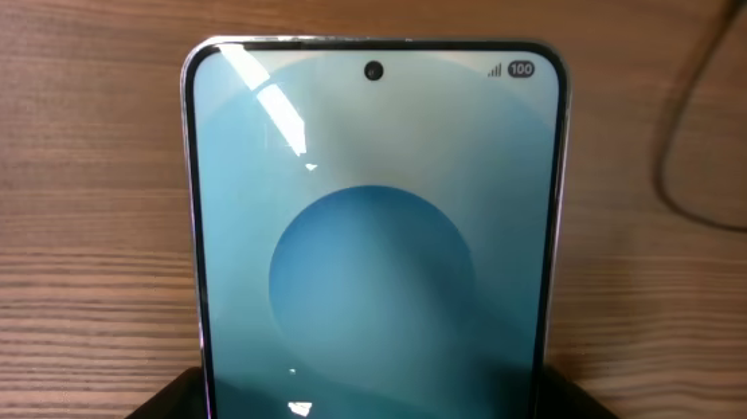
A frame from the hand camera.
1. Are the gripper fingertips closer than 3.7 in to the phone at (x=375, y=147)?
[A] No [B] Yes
[B]
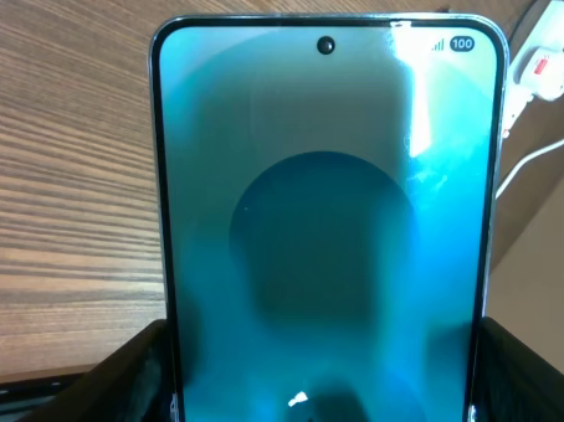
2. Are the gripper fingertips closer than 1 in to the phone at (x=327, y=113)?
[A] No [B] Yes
[A]
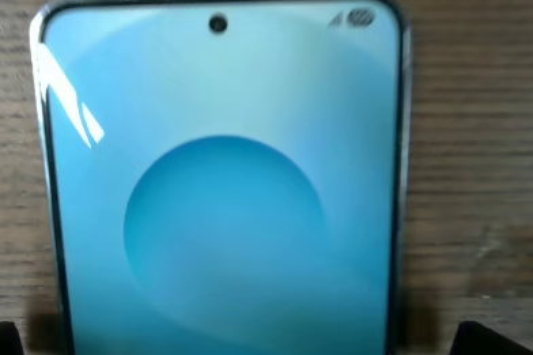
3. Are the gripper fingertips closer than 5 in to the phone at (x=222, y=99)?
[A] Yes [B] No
[A]
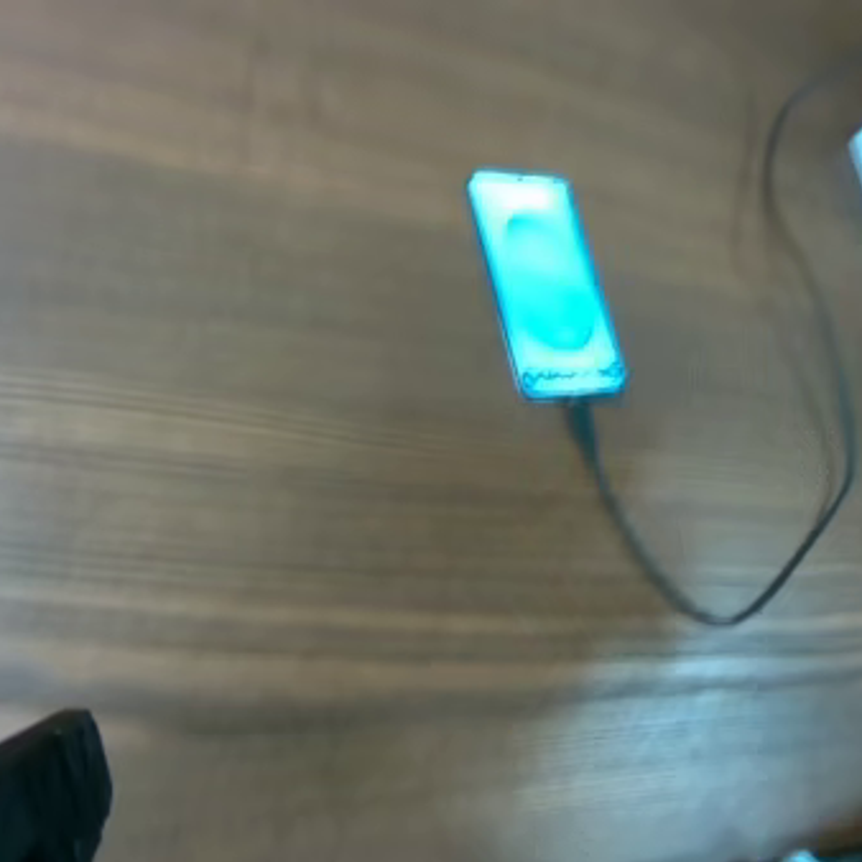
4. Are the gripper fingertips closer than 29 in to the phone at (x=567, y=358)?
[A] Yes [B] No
[A]
